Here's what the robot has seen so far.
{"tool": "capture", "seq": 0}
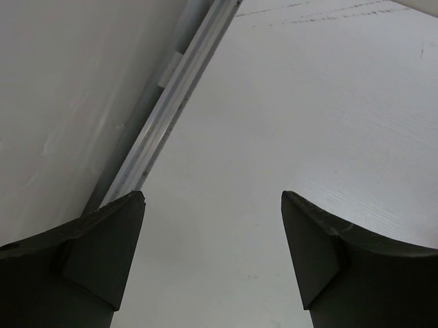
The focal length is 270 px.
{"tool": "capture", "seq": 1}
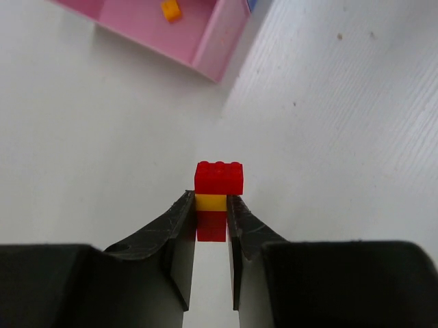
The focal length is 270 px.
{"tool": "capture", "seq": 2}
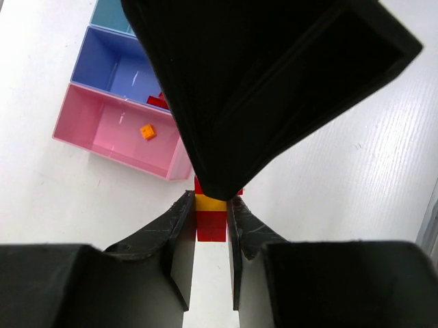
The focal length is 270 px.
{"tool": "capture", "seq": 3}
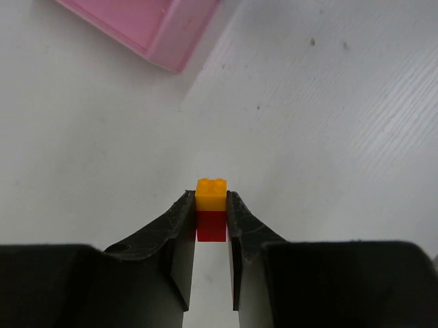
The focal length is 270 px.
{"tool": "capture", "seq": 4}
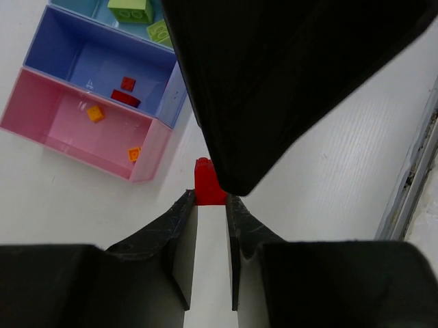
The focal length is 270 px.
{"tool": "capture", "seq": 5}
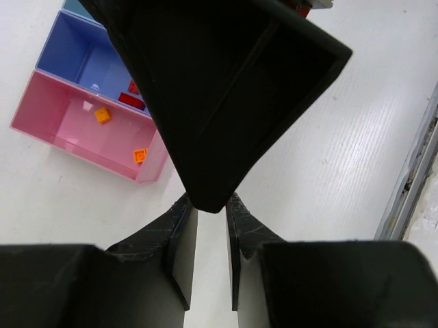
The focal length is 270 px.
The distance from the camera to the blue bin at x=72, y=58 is 34.8 centimetres.
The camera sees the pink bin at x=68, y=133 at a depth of 36.9 centimetres.
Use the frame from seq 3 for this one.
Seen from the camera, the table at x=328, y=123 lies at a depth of 23.8 centimetres.
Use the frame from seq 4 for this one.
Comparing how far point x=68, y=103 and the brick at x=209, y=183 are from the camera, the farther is point x=68, y=103.
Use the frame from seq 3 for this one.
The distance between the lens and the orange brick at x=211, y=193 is 13.3 centimetres.
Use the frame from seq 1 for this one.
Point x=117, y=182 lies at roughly 32.1 centimetres from the camera.
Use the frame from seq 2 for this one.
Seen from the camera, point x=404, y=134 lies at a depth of 32.5 centimetres.
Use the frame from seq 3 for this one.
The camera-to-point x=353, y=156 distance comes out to 24.0 centimetres.
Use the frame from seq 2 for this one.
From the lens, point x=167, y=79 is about 6.8 centimetres away.
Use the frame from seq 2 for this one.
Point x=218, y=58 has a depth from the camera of 7.0 centimetres.
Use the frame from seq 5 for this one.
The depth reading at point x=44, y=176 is 37.4 centimetres.
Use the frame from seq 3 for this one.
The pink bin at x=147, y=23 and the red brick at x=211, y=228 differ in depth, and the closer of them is the red brick.
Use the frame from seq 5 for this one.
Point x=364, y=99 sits 35.3 centimetres from the camera.
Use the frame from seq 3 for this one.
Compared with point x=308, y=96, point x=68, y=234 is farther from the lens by 6.6 centimetres.
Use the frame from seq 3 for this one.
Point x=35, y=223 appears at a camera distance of 30.6 centimetres.
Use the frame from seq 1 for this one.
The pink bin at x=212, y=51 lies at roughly 21.9 centimetres from the camera.
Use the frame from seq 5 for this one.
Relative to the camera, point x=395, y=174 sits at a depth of 34.8 centimetres.
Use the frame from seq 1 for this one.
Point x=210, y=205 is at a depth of 13.3 centimetres.
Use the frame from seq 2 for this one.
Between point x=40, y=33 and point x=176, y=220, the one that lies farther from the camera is point x=40, y=33.
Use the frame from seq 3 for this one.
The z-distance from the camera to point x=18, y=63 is 27.0 centimetres.
